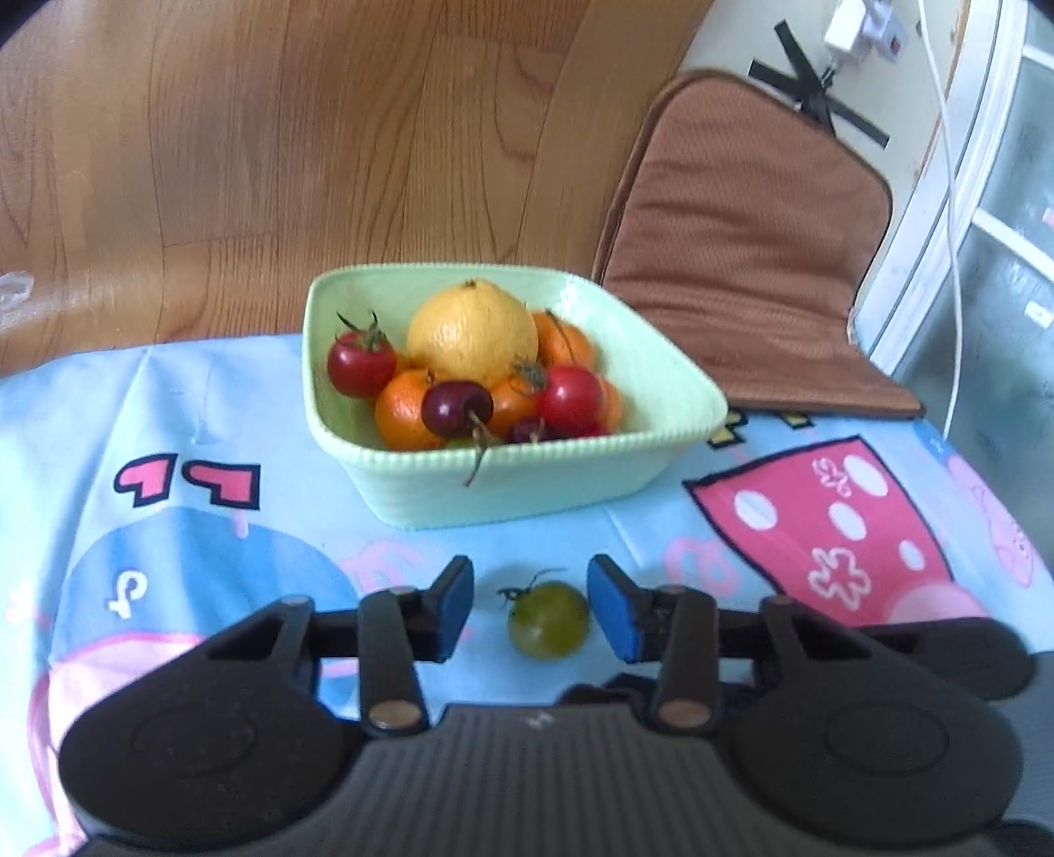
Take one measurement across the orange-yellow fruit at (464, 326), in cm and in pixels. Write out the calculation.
Actual size ≈ 6.2 cm
Edges: (417, 311), (537, 351)
Size in the image = √((537 - 417)² + (351 - 311)²) = 126 px
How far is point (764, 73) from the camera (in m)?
0.287
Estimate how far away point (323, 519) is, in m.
0.179
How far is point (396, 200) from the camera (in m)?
0.293
